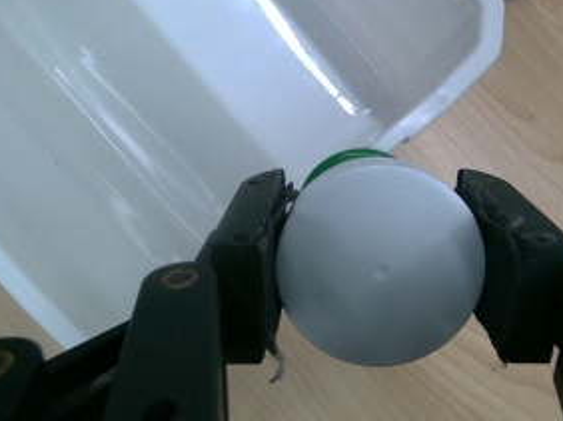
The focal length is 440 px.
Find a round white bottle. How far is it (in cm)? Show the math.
Pixel: (380, 262)
Opposite edges: (287, 218), (471, 310)
Size in pixels = sqrt((471 - 287)^2 + (310 - 218)^2) = 206 px
Actual size ≈ 4.0 cm
Depth = focal length * actual size / size in pixels = 440 * 4.0 / 206 = 8.5 cm
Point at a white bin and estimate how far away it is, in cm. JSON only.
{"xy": [114, 92], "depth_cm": 25.4}
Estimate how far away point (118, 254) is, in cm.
24.7
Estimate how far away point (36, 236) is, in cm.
18.7
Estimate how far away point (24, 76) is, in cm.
24.7
